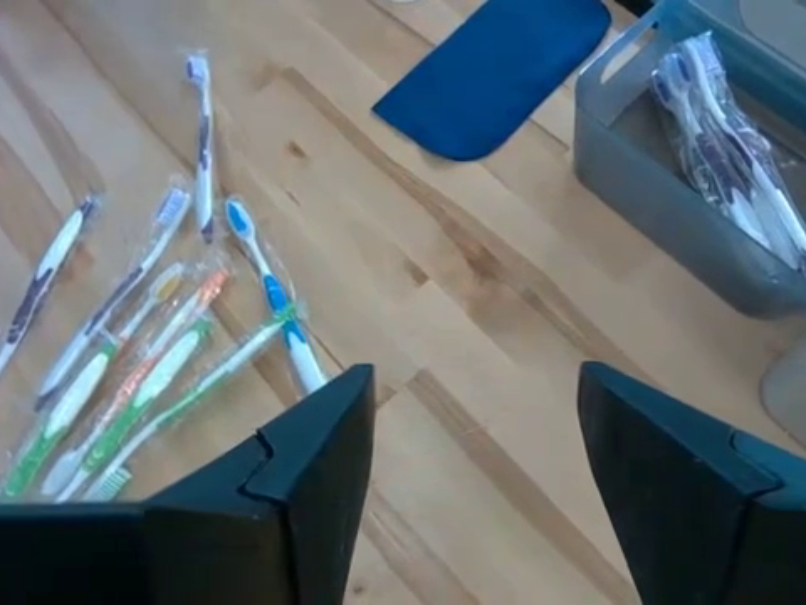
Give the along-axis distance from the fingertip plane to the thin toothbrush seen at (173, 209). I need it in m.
0.318 metres
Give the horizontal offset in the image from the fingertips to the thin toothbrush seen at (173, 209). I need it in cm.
Left by 21.2 centimetres
